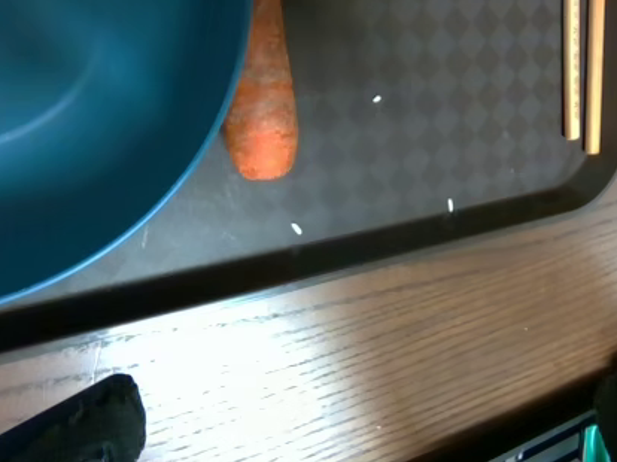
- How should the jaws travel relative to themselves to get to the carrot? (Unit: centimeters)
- 3.7 cm to the left, 3.2 cm up, 10.5 cm forward
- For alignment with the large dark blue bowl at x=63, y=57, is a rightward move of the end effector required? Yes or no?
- no
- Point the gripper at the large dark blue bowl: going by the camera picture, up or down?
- up
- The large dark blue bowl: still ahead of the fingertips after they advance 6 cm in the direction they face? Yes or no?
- yes
